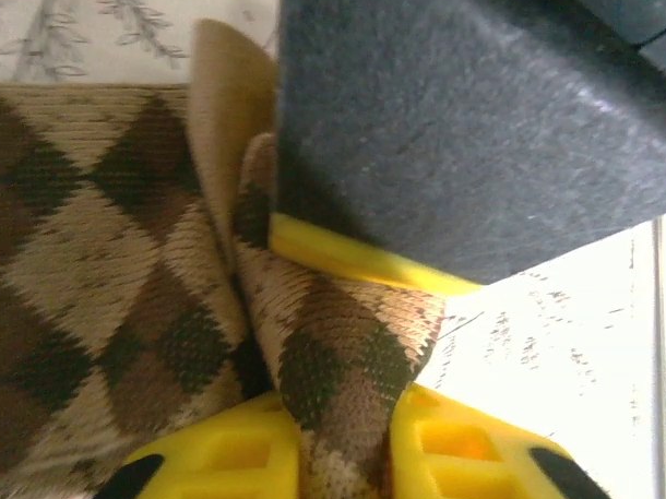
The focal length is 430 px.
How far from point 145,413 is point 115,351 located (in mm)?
13

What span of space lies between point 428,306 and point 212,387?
43 millimetres

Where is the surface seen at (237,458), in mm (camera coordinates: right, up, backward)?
(-16, -34, -69)

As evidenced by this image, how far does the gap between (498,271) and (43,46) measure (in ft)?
0.359

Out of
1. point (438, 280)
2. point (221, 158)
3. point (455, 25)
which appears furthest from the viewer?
point (221, 158)

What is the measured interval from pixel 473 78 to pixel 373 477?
0.059 meters

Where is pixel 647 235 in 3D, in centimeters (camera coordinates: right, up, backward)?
(12.8, 0.6, -17.0)

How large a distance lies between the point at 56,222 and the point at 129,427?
0.042 metres

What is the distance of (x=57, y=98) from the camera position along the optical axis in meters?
0.087

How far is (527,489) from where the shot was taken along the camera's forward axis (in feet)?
0.190

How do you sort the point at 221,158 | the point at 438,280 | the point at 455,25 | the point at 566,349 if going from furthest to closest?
1. the point at 566,349
2. the point at 221,158
3. the point at 438,280
4. the point at 455,25

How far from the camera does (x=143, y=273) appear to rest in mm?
83

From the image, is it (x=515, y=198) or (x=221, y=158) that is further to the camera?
(x=221, y=158)

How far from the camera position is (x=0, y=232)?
80 mm

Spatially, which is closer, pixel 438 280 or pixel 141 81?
pixel 438 280

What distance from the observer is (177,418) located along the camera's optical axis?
75mm

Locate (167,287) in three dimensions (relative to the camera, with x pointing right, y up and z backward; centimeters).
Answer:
(-3.2, -0.7, -8.2)

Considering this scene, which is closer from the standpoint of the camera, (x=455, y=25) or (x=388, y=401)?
(x=455, y=25)

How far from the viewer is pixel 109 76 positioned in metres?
0.101

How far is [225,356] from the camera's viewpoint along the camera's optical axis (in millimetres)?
79

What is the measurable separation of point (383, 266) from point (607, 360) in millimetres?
129

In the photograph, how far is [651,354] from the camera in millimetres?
159

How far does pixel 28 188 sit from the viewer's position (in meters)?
0.083
